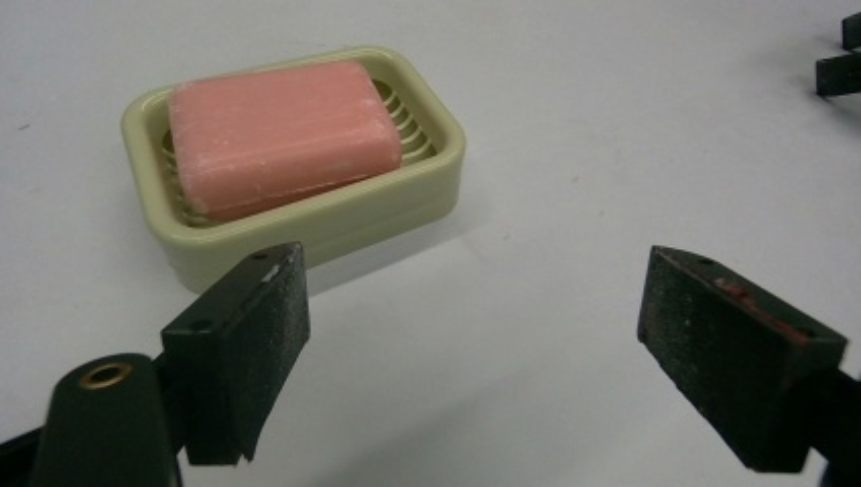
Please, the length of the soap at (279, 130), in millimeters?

74mm

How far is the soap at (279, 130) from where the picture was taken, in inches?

6.0in

